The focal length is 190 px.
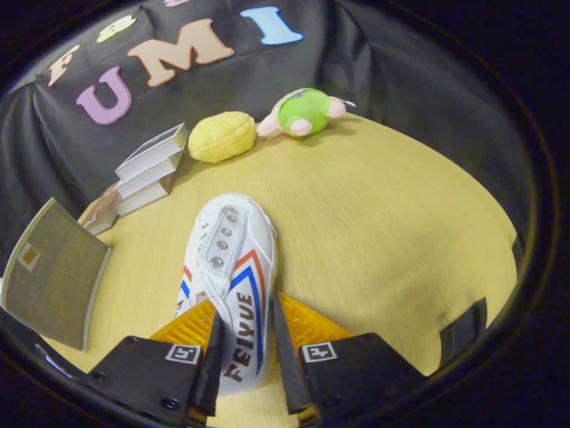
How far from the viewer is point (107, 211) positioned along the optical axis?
0.35 meters

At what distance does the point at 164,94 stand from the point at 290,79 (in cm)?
53.6

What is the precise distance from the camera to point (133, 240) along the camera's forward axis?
0.28m

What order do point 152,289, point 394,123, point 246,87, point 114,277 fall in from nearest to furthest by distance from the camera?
point 152,289 → point 114,277 → point 246,87 → point 394,123

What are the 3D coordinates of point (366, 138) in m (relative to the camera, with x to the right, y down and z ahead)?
(0.171, -0.174, 0.347)

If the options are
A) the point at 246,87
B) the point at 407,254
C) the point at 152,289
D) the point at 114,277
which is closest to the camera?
the point at 407,254

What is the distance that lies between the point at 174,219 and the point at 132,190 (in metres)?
0.19

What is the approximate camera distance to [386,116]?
2.558ft

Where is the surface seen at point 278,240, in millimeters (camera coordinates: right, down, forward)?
(-7, 33, 213)

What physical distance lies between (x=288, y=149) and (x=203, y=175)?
199 mm

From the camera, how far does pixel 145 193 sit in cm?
36.0

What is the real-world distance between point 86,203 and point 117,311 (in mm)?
1082

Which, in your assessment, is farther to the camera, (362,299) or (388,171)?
(388,171)

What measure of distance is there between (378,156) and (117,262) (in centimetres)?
50.7

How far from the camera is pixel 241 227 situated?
16.8 centimetres

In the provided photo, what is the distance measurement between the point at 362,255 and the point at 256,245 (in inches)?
3.95

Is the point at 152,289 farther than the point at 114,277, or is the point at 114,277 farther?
the point at 114,277

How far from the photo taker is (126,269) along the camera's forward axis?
8.93 inches

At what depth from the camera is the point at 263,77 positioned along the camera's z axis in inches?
23.74

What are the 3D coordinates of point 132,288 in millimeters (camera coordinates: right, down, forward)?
(-213, 122, 195)

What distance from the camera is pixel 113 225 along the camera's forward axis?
35.8cm

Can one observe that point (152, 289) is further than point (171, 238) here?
No

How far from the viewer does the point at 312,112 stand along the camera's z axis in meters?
0.34
